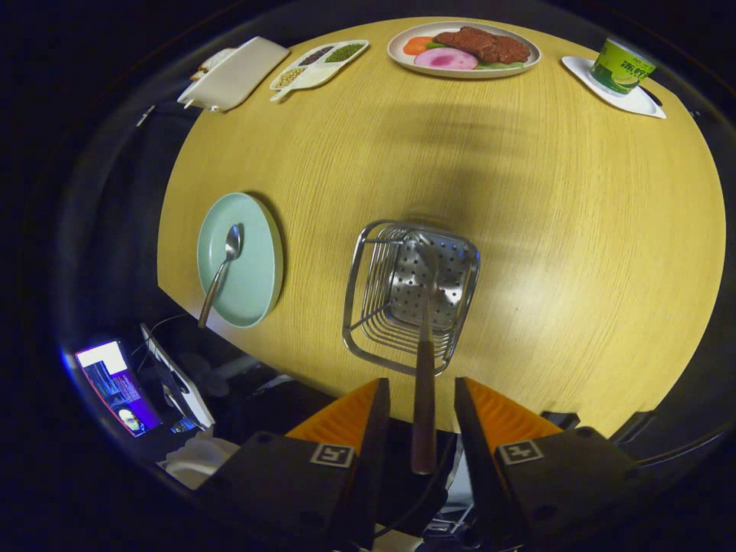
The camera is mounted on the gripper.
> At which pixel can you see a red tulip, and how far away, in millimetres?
No red tulip visible.
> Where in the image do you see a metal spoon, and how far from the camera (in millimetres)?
(221, 272), 367 mm
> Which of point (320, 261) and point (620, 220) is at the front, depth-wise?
point (620, 220)
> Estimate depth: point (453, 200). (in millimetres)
221
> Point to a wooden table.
(578, 231)
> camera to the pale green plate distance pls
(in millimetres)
329
